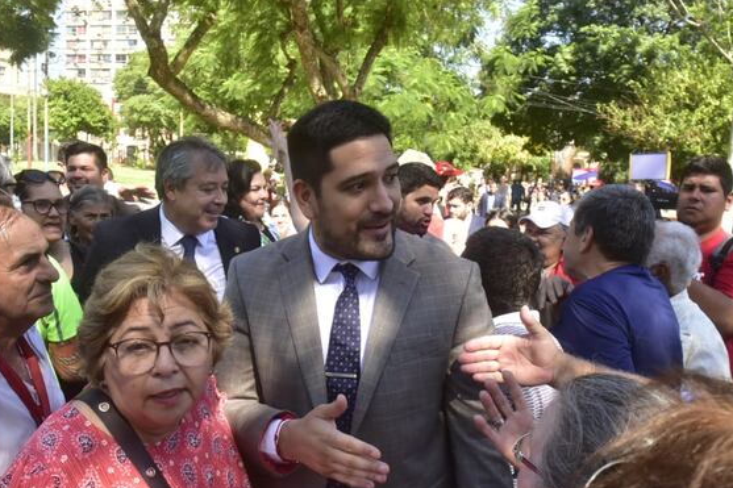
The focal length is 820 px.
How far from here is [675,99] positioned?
2439cm

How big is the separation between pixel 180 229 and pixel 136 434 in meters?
2.51

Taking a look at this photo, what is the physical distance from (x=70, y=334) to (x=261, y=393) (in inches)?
40.3

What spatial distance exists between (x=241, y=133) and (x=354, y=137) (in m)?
9.81

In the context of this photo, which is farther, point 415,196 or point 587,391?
point 415,196

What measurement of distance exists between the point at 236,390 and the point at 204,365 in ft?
0.97

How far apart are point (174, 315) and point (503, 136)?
38.4 m

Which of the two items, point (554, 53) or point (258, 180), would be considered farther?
point (554, 53)

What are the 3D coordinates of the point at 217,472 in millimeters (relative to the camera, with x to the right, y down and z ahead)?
(-372, 573, 2027)

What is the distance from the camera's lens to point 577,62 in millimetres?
32567

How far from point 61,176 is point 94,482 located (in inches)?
263

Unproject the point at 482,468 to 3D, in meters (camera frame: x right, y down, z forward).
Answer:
(0.32, 0.62, 2.23)

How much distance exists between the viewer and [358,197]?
2.27 m

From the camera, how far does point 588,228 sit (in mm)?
3200

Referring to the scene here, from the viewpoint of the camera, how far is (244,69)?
1294cm

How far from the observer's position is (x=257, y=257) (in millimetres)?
2392

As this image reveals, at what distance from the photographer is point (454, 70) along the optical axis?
20.6m

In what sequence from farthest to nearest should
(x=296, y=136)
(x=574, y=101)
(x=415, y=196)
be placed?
(x=574, y=101) > (x=415, y=196) > (x=296, y=136)

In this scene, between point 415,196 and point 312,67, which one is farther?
point 312,67

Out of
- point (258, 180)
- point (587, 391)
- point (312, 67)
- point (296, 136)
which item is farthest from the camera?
point (312, 67)

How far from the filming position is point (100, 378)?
1946mm

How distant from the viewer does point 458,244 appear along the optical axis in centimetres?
870

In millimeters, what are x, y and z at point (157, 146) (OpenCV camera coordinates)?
(-17825, -8283, 69644)
